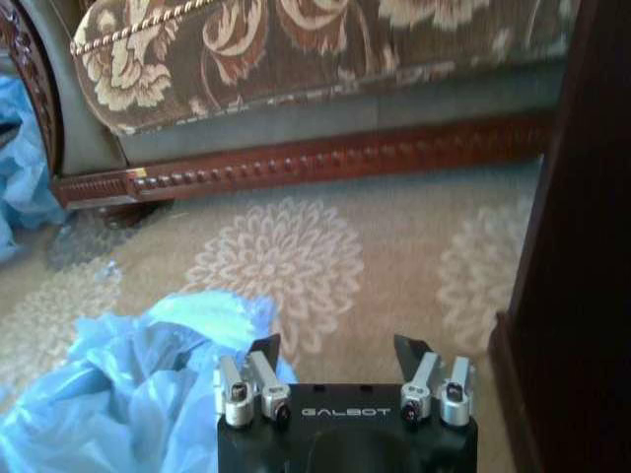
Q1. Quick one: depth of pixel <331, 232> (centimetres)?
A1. 81.5

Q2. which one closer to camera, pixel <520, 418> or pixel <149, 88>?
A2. pixel <520, 418>

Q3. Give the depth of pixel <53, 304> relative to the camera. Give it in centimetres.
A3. 82.2

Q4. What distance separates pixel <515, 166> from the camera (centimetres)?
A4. 83.7

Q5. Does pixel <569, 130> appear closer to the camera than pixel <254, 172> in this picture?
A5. yes

